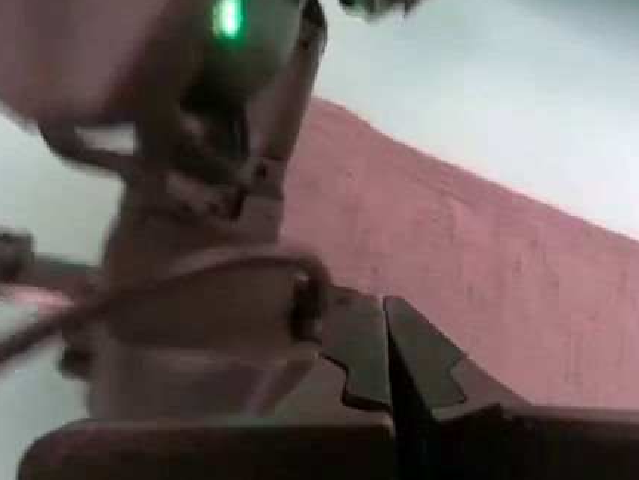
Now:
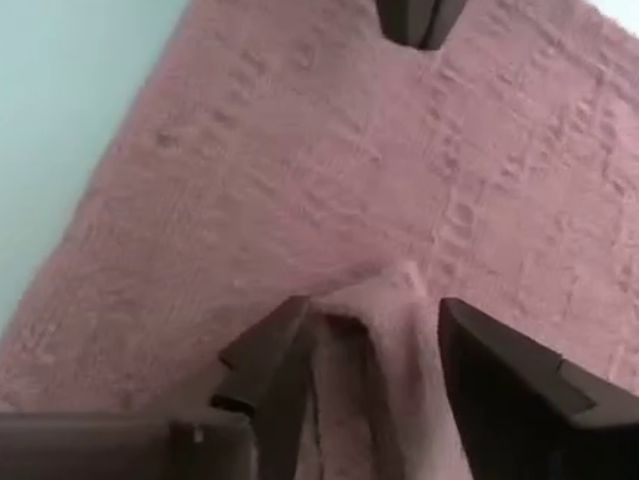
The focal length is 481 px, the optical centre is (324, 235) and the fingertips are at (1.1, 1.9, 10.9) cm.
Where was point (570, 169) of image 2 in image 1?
[430, 241]
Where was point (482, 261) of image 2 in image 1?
[385, 291]
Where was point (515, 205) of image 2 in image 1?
[400, 263]
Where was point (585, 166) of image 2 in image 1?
[439, 238]
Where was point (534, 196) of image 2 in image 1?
[411, 257]
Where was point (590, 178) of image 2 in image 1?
[443, 244]
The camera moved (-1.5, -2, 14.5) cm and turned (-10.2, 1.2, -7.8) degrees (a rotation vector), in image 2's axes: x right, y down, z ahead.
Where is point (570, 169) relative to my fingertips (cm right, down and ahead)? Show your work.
Match in image 1: (430, 241)
Lens distortion: small
Without the rotation = (430, 241) rotated by (10.2, -1.2, 7.8) degrees = (425, 169)
Parallax in x = 425 - 570 = -145 px
Pixels from centre = 425 - 324 = 101 px
Depth = (focal length * move right - pixels from centre * move ahead) / parallax = (481 * (-1.5) - 101 * 14.5) / (-145) = (-721.5 - 1464.5) / (-145) = -2186 / (-145) = 15.1 cm
Right of the camera = (x - centre x) * depth / focal length = (570 - 324) * 15.1 / 481 = 7.7 cm
Down from the camera = (y - centre y) * depth / focal length = (169 - 235) * 15.1 / 481 = -2.1 cm
From the fingertips = (right, down, depth) - fingertips = (7.7, -2.1, 15.1) - (1.1, 1.9, 10.9) = (6.6, -4.0, 4.2) cm
Is that point where the fingertips would close? no
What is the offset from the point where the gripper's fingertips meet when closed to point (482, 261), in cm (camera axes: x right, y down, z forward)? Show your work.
Match in image 1: (385, 291)
Lens distortion: small
Without the rotation = (385, 291) rotated by (10.2, -1.2, 7.8) degrees = (372, 212)
Parallax in x = 372 - 482 = -110 px
Pixels from centre = 372 - 324 = 48 px
Depth = (focal length * move right - pixels from centre * move ahead) / parallax = (481 * (-1.5) - 48 * 14.5) / (-110) = (-721.5 - 696) / (-110) = -1417.5 / (-110) = 12.9 cm
Right of the camera = (x - centre x) * depth / focal length = (482 - 324) * 12.9 / 481 = 4.2 cm
Down from the camera = (y - centre y) * depth / focal length = (261 - 235) * 12.9 / 481 = 0.7 cm
From the fingertips = (right, down, depth) - fingertips = (4.2, 0.7, 12.9) - (1.1, 1.9, 10.9) = (3.1, -1.2, 2.0) cm
Is that point where the fingertips would close? no
